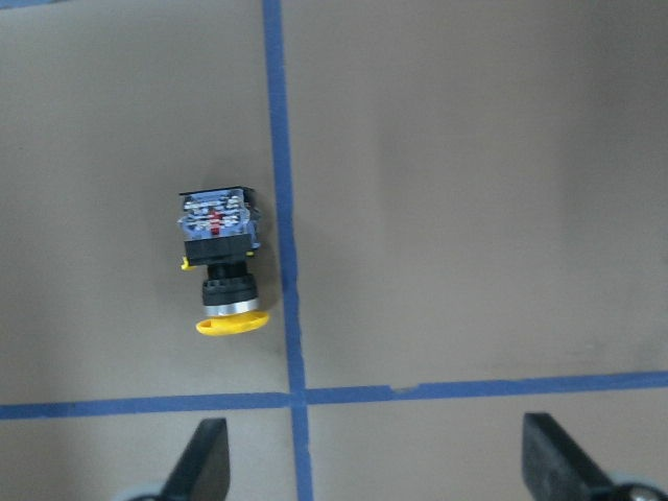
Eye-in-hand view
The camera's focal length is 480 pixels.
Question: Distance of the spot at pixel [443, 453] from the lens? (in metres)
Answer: The spot at pixel [443, 453] appears at a camera distance of 0.285 metres.

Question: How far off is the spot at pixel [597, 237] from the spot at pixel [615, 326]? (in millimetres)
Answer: The distance separating the spot at pixel [615, 326] and the spot at pixel [597, 237] is roughly 51 millimetres.

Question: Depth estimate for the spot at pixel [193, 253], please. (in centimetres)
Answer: The camera sees the spot at pixel [193, 253] at a depth of 24.4 centimetres.

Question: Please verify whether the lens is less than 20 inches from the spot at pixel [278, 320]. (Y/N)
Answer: Y.

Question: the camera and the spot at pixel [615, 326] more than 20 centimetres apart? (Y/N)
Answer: Y.

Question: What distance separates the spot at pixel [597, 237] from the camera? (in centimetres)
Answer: The distance between the lens and the spot at pixel [597, 237] is 26.2 centimetres.

